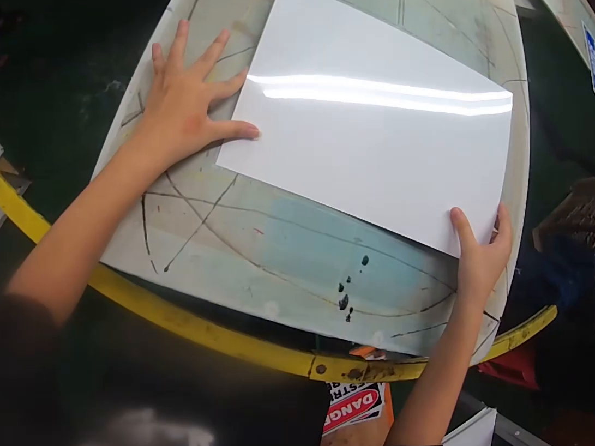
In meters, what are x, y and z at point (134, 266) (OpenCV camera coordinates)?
(-0.167, 0.046, 0.315)

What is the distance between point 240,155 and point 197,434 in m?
0.273

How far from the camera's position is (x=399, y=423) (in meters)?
0.360

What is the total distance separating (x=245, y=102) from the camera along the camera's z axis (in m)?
0.341

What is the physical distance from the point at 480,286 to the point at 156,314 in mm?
432

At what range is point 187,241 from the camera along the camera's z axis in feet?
1.073

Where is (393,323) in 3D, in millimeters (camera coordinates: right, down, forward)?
(124, 121, 391)

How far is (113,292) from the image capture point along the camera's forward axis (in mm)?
425

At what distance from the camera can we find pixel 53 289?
225 millimetres

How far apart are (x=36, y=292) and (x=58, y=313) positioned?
0.097ft

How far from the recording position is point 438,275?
409 millimetres

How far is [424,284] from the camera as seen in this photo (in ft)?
1.324

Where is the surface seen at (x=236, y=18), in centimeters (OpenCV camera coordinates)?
(-6.0, -24.5, 34.5)

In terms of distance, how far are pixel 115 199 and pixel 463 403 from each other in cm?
83.4

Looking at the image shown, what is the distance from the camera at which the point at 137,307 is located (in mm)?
435

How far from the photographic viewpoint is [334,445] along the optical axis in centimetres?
120.2
